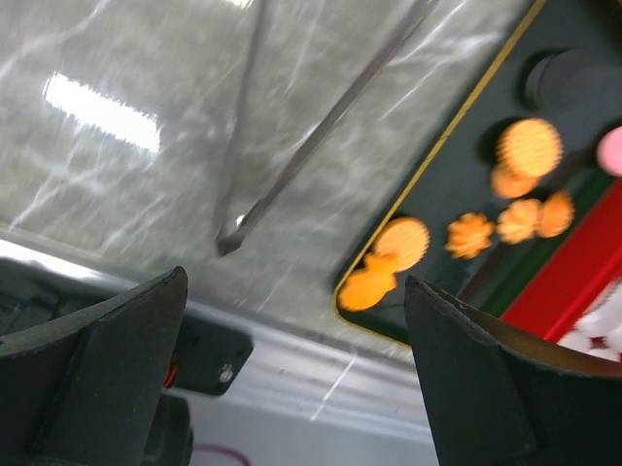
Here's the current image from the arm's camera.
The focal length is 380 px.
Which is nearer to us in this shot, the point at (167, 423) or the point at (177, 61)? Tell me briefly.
I'd say the point at (167, 423).

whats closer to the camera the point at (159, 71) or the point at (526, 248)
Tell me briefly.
It looks like the point at (159, 71) is nearer.

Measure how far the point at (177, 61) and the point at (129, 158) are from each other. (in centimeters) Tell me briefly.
approx 6.9 cm

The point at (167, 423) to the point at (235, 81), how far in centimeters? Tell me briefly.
About 20.5 cm, straight-line.

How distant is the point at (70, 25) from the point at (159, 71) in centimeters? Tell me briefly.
Roughly 5.0 cm in a straight line.

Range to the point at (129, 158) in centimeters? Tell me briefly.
Estimated at 24.7 cm.

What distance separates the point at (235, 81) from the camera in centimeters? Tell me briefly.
It's roughly 24.3 cm from the lens.

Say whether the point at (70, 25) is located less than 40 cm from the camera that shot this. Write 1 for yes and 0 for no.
1

